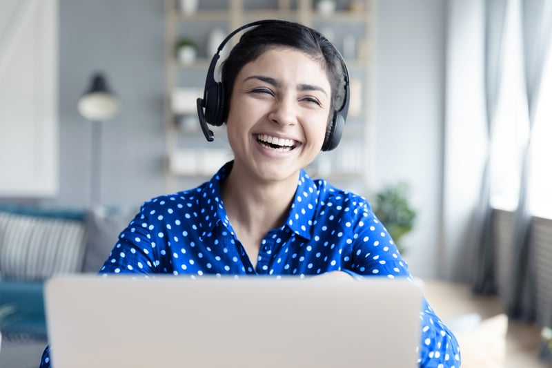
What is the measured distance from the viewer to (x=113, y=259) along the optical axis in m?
1.23

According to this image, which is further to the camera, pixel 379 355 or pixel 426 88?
pixel 426 88

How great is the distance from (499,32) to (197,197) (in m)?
4.47

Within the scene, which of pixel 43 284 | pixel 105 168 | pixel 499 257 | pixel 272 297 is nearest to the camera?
pixel 272 297

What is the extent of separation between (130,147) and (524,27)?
361 centimetres

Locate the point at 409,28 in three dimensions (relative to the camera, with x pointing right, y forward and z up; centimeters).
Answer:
(125, 602, 146)

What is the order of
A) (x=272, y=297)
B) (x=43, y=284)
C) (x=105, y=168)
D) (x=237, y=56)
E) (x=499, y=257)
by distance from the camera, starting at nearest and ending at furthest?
(x=272, y=297) < (x=237, y=56) < (x=43, y=284) < (x=499, y=257) < (x=105, y=168)

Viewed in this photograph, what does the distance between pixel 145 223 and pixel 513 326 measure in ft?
11.1

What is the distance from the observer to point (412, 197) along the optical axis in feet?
19.7

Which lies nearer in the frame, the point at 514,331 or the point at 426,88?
the point at 514,331

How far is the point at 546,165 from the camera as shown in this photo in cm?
457

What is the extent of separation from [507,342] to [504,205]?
1.84m

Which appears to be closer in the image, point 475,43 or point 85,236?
point 85,236

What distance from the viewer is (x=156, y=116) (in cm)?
613

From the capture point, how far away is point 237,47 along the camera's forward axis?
1.32 m

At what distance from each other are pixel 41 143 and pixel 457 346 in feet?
18.3

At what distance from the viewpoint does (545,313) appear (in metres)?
4.05

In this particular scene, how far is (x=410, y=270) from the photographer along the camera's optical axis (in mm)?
6195

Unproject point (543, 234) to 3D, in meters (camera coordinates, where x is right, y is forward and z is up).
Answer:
(1.74, 4.18, -0.33)

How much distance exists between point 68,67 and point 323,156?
258cm

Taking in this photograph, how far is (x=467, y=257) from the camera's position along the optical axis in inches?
232

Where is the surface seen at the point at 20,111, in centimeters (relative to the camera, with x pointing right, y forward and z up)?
(-237, 596, 67)

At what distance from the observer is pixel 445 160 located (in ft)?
19.4
